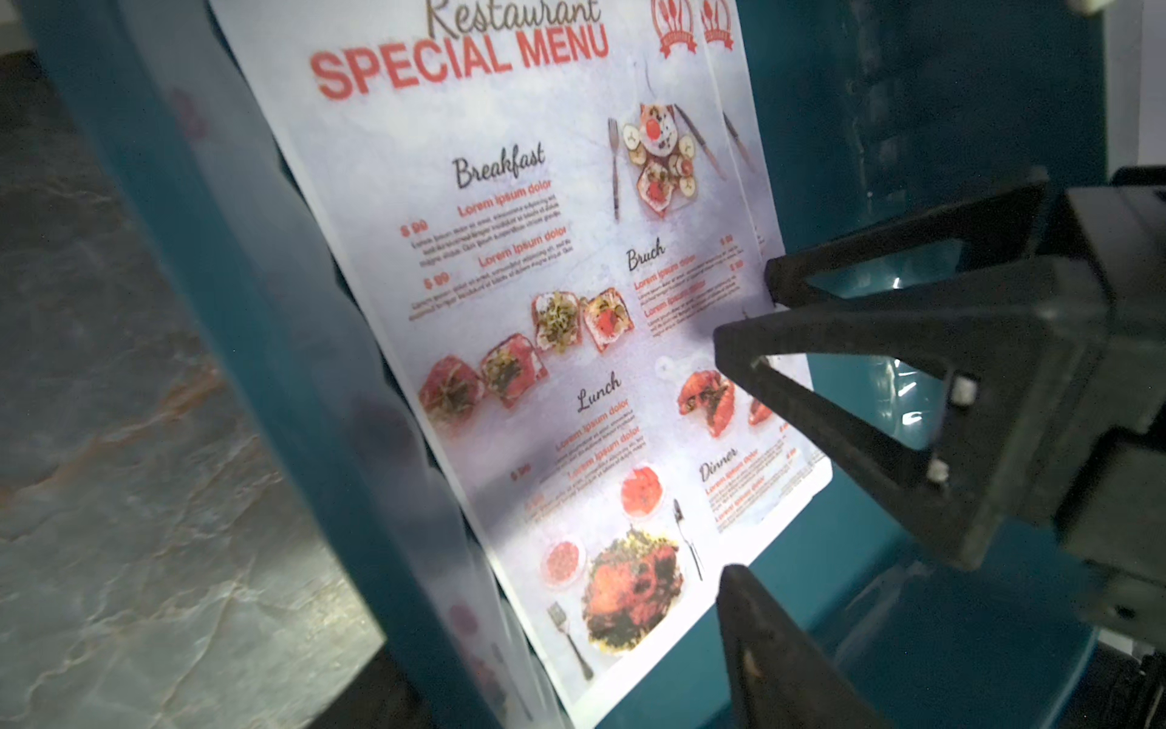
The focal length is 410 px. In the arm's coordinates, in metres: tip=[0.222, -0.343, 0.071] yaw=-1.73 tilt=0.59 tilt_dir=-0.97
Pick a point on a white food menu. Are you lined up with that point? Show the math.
White food menu: pixel (516, 155)
Going straight down, the gripper lands at: (534, 518)
Error right in the image ≈ -0.004 m
Error up in the image ≈ 0.104 m
Image right, in the arm's axes = (cos(yaw), sin(yaw)) = (cos(-1.73), sin(-1.73)) = (-0.159, -0.987)
Image up, in the arm's axes = (-sin(yaw), cos(yaw)) = (0.987, -0.159)
Move = error right · image right + error up · image up = -0.004 · (-0.159, -0.987) + 0.104 · (0.987, -0.159) = (0.103, -0.013) m
New position = tip + move = (0.222, -0.343) + (0.103, -0.013) = (0.325, -0.356) m
Length of the move = √(0.103² + (-0.013)²) = 0.104 m
Lined up (within 0.02 m)? 0.104 ≥ 0.02, so no
